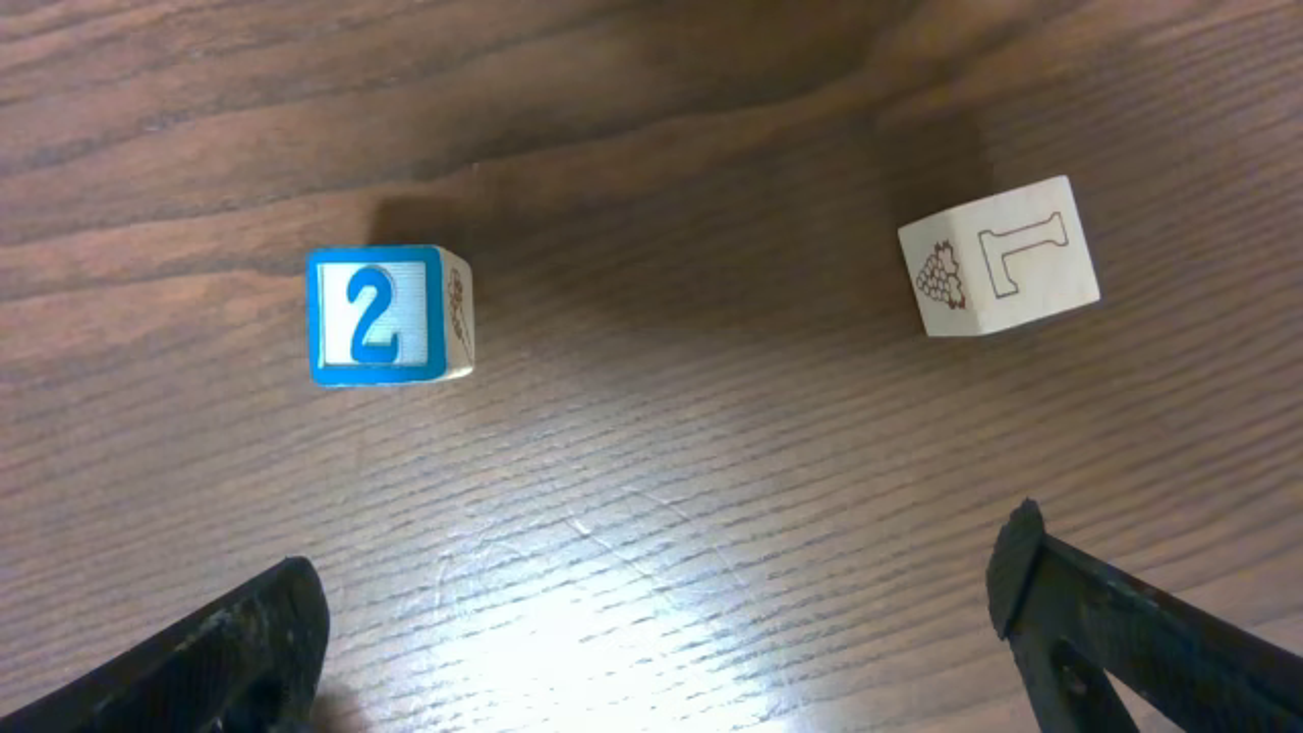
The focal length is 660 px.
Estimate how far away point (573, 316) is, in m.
0.18
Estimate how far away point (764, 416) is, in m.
0.18
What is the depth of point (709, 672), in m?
0.18
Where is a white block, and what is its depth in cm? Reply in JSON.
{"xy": [998, 255], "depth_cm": 15.1}
